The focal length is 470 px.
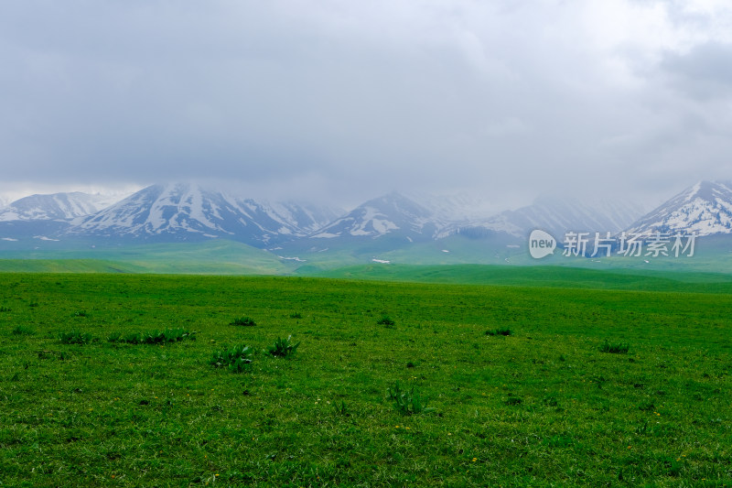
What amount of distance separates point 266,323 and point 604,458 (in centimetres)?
2367

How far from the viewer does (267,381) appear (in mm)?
16578

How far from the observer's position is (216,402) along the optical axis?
1403 cm

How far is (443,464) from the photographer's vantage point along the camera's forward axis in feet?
34.7

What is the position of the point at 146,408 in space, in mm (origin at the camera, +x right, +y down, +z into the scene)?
(-6194, 4655, 13258)

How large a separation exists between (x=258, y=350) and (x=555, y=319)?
29.6m

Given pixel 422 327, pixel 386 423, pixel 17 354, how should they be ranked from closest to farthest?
pixel 386 423, pixel 17 354, pixel 422 327

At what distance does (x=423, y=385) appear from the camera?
56.2ft

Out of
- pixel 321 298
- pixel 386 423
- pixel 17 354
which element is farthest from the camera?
pixel 321 298

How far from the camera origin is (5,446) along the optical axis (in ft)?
34.2

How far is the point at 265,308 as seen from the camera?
4166 cm

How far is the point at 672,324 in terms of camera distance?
133ft

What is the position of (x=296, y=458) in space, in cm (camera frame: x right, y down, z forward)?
(-159, 485, 1062)

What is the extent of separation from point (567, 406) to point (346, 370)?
8214 millimetres

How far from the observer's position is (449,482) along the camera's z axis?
9.79m

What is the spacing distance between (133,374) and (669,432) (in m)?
17.0

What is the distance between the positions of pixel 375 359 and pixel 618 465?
1164cm

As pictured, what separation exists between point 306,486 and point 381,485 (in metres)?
1.52

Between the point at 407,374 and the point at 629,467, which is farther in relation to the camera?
the point at 407,374

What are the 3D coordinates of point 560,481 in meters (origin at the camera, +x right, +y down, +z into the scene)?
(4.15, 5.05, 10.00)

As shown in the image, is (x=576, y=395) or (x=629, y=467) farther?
(x=576, y=395)

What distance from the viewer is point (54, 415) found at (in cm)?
1230

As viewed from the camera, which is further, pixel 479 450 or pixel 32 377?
pixel 32 377
